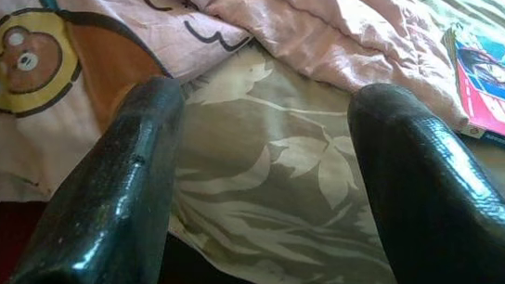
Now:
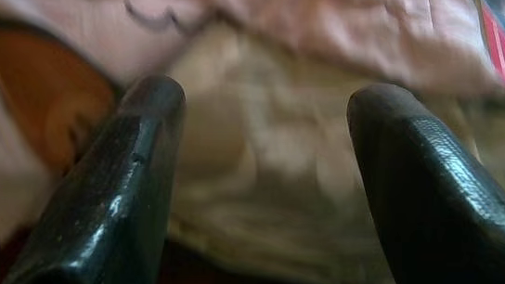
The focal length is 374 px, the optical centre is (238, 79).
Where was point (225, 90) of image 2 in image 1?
[251, 102]
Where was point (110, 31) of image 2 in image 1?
[172, 40]
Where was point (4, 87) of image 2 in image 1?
[85, 70]
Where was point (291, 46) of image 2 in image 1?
[307, 76]
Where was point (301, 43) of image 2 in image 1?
[315, 74]
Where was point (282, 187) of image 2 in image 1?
[288, 188]
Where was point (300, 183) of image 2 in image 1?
[303, 186]
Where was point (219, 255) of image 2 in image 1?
[215, 259]
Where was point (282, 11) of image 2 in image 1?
[303, 47]
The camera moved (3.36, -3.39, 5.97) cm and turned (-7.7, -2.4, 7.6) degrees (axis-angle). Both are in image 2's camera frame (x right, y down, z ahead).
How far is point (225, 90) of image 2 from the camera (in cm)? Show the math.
Same point in image 1: (251, 102)
Lens distortion: small
Corrected for the turn = (251, 102) rotated by (7.7, 2.4, -7.6) degrees = (266, 49)
Shift in x = 266 - 225 = 41 px
Pixels from centre = 266 - 238 = 28 px
Depth = (focal length × move right - pixels from centre × move ahead) / shift = (374 × 3.36 - 28 × 5.97) / 41 = (1256.64 - 167.16) / 41 = 1089.48 / 41 = 26.6 cm
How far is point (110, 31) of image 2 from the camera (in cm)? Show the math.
Same point in image 1: (172, 40)
Lens distortion: small
Corrected for the turn = (172, 40) rotated by (7.7, 2.4, -7.6) degrees = (179, -3)
Shift in x = 179 - 110 = 69 px
Pixels from centre = 179 - 238 = -59 px
Depth = (focal length × move right - pixels from centre × move ahead) / shift = (374 × 3.36 - (-59) × 5.97) / 69 = (1256.64 - (-352.23)) / 69 = 1608.87 / 69 = 23.3 cm
